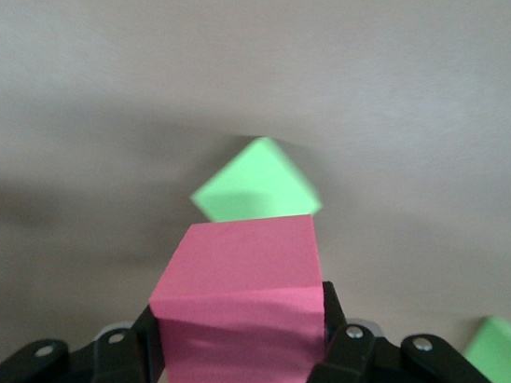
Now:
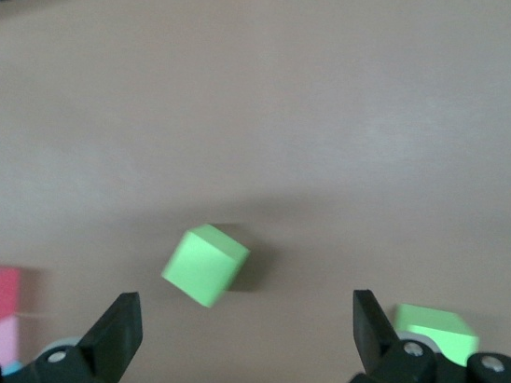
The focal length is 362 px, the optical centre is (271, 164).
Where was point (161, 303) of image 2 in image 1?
[160, 231]
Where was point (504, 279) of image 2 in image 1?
out of view
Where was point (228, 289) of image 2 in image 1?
hidden
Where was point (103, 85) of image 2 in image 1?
out of view
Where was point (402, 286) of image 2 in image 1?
[501, 299]
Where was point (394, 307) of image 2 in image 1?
[481, 322]
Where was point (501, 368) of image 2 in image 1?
on the gripper
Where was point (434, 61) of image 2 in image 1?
out of view
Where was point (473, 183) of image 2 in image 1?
out of view
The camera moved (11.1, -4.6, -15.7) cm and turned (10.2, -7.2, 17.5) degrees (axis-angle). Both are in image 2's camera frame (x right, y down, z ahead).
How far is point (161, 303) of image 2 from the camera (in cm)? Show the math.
Same point in image 1: (160, 231)
Lens distortion: small
Without the rotation = (160, 231) rotated by (-10.2, 7.2, -17.5) degrees = (238, 322)
Shift in x = 238 − 161 = 77 px
Pixels from centre = 238 − 271 = -33 px
Depth = (focal length × move right − pixels from centre × move ahead) / shift = (362 × 11.1 − (-33) × (-15.7)) / 77 = (4018.2 − 518.1) / 77 = 3500.1 / 77 = 45.5 cm
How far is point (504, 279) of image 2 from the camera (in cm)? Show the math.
Same point in image 1: out of view, so can't triangulate
Depth ≈ 39.4 cm
